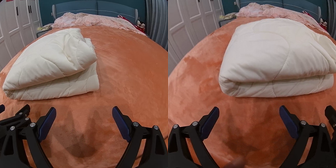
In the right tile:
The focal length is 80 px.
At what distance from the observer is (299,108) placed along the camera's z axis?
0.134 m

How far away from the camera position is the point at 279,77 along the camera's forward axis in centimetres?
10.4

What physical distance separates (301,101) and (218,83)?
0.193 meters

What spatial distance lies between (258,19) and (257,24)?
0.908 metres

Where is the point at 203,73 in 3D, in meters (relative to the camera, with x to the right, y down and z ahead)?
(-0.145, -0.032, 0.207)

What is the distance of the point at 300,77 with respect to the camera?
105mm

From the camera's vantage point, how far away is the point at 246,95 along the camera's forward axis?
13.8 centimetres

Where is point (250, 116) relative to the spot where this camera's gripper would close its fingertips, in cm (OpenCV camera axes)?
(0.2, 2.4, 0.3)

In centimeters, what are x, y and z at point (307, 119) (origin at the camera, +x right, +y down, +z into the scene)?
(11.2, 6.9, 11.8)

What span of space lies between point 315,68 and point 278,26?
10.4cm

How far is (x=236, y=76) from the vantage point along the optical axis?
0.333ft

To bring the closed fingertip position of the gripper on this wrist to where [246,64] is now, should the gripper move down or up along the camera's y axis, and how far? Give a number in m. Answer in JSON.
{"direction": "up", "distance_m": 0.059}

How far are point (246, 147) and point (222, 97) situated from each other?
109 millimetres

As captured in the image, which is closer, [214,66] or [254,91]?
[254,91]

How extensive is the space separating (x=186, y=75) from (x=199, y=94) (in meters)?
0.124

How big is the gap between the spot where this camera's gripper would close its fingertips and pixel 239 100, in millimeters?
31

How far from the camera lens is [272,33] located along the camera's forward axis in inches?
4.42

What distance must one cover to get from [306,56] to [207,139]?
21.5 centimetres

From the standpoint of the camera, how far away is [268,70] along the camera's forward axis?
0.318 feet

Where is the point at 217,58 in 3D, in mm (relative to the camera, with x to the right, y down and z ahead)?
(-118, -88, 246)

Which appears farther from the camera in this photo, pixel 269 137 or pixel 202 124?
pixel 269 137

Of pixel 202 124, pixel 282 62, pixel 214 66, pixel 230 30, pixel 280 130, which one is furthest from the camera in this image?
pixel 230 30

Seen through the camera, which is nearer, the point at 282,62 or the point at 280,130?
the point at 282,62

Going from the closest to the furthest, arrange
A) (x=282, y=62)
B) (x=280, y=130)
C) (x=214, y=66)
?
1. (x=282, y=62)
2. (x=280, y=130)
3. (x=214, y=66)

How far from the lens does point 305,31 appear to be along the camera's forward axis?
11.3 centimetres

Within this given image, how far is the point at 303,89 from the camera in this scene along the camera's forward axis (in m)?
0.130

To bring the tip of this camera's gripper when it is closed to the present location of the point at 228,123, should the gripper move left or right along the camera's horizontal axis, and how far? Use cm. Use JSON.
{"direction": "left", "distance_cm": 3.6}
